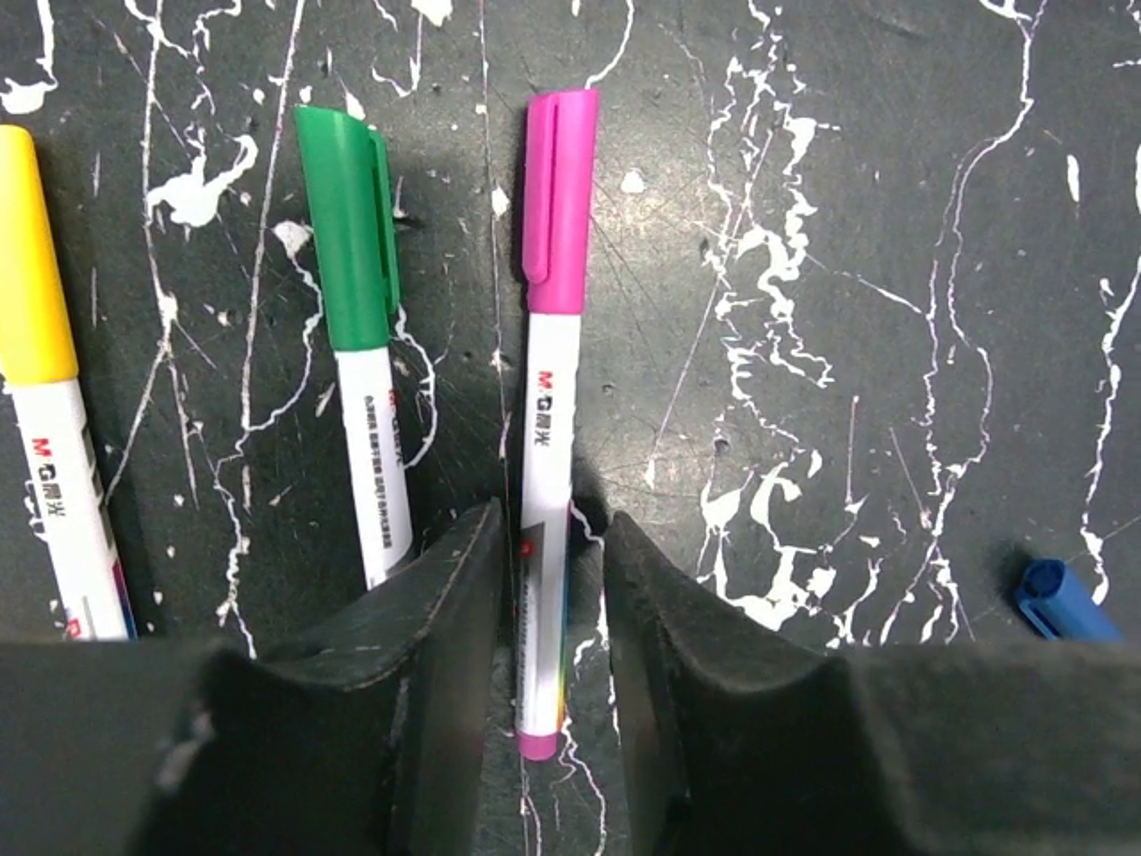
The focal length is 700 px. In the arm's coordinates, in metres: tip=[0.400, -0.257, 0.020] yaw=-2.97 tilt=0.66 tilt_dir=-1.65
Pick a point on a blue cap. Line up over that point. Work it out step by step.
Blue cap: pixel (1052, 596)
Going straight down, the gripper lands at: (549, 521)
Offset right in the image ~ 0.124 m
Offset up in the image ~ -0.024 m
Image right, in the arm's axes = (cos(yaw), sin(yaw)) = (cos(-2.97), sin(-2.97)) = (-0.985, -0.171)
Image up, in the arm's axes = (-sin(yaw), cos(yaw)) = (0.171, -0.985)
Move = offset right * image right + offset up * image up = 0.124 * (-0.985, -0.171) + (-0.024) * (0.171, -0.985) = (-0.126, 0.002) m
Target = tip + move = (0.400, -0.257) + (-0.126, 0.002) = (0.274, -0.255) m
Distance to move = sqrt((-0.126)**2 + 0.002**2) = 0.126 m
Lined up before moving (within 0.02 m)? 0.126 >= 0.02, so no
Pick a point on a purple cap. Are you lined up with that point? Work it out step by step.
Purple cap: pixel (560, 116)
Going straight down, the gripper lands at: (549, 521)
Offset right in the image ~ 0.001 m
Offset up in the image ~ 0.079 m
Image right, in the arm's axes = (cos(yaw), sin(yaw)) = (cos(-2.97), sin(-2.97)) = (-0.985, -0.171)
Image up, in the arm's axes = (-sin(yaw), cos(yaw)) = (0.171, -0.985)
Move = offset right * image right + offset up * image up = 0.001 * (-0.985, -0.171) + 0.079 * (0.171, -0.985) = (0.013, -0.078) m
Target = tip + move = (0.400, -0.257) + (0.013, -0.078) = (0.413, -0.335) m
Distance to move = sqrt(0.013**2 + (-0.078)**2) = 0.079 m
Lined up (within 0.02 m)? 0.079 >= 0.02, so no
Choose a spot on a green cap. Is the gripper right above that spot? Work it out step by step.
Green cap: pixel (343, 152)
Going straight down, the gripper lands at: (549, 521)
Offset right in the image ~ -0.037 m
Offset up in the image ~ 0.072 m
Image right, in the arm's axes = (cos(yaw), sin(yaw)) = (cos(-2.97), sin(-2.97)) = (-0.985, -0.171)
Image up, in the arm's axes = (-sin(yaw), cos(yaw)) = (0.171, -0.985)
Move = offset right * image right + offset up * image up = -0.037 * (-0.985, -0.171) + 0.072 * (0.171, -0.985) = (0.049, -0.065) m
Target = tip + move = (0.400, -0.257) + (0.049, -0.065) = (0.449, -0.322) m
Distance to move = sqrt(0.049**2 + (-0.065)**2) = 0.081 m
Lined up (within 0.02 m)? 0.081 >= 0.02, so no
